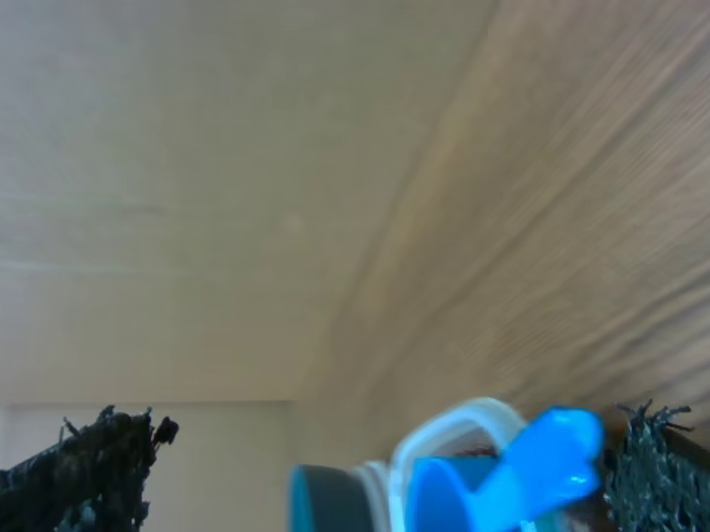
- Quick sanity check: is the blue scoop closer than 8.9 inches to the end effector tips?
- Yes.
